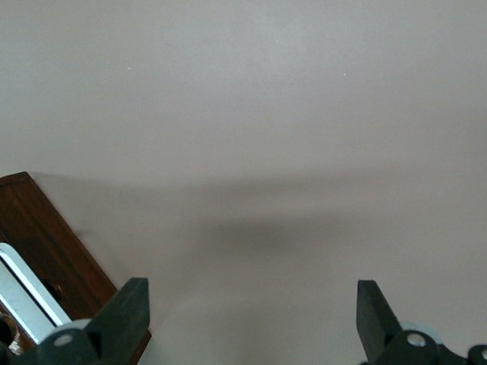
**Is the silver bar handle at x=14, y=281 to the gripper's left or to its right?**
left

**In gripper-forward terms, how far away is the silver bar handle at x=14, y=281 from the tips, in cm? Number only.**
24.8

**In the wrist cam view, is the silver bar handle at x=14, y=281 up or down from where the gripper points, and by how much, in cm? Number only. Use signs: + is down.**
+14.8

